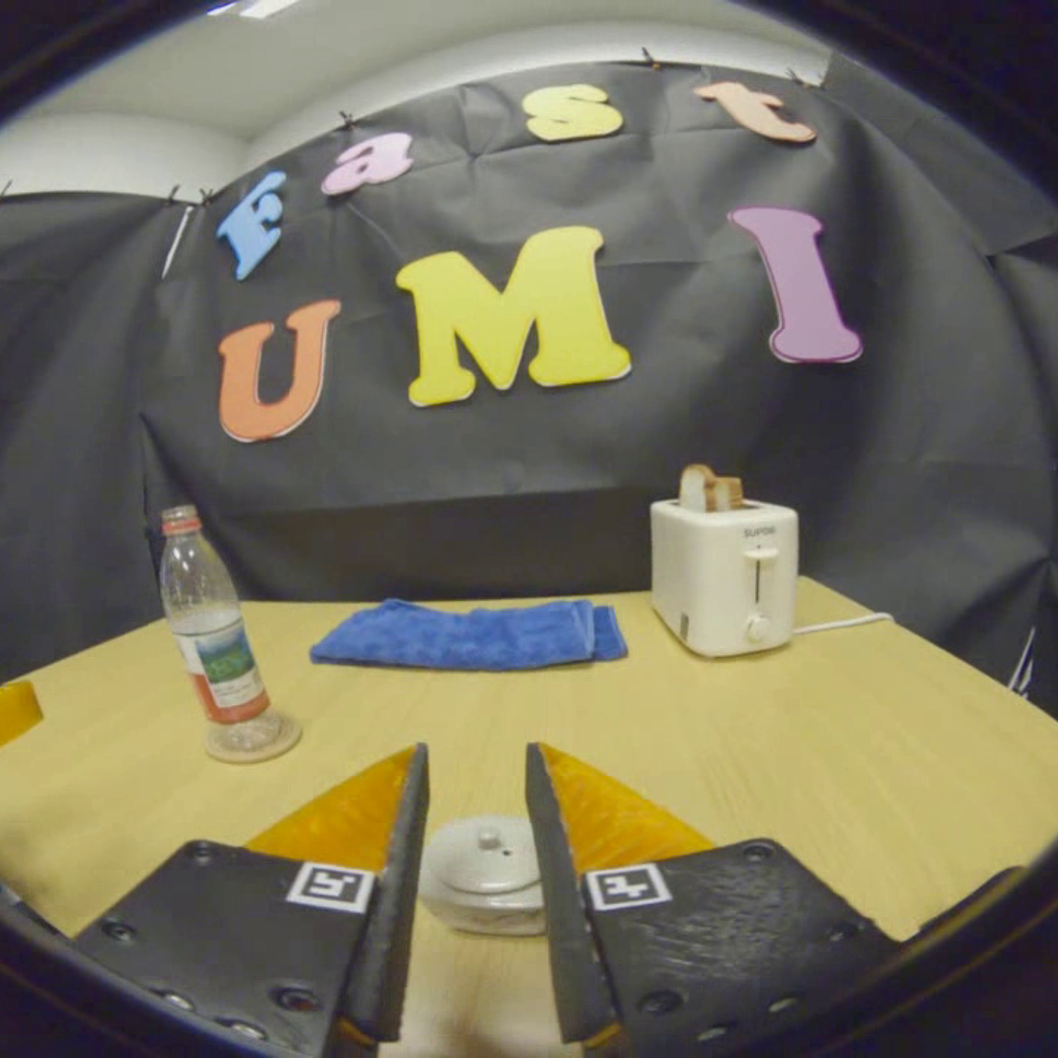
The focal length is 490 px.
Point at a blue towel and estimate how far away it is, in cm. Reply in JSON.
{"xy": [470, 637], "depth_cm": 55.2}
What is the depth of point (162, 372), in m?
0.755
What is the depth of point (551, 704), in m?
0.405
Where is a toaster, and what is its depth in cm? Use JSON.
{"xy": [720, 572], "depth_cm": 41.5}
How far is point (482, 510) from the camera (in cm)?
69.9
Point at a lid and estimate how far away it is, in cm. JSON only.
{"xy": [484, 866], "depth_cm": 15.3}
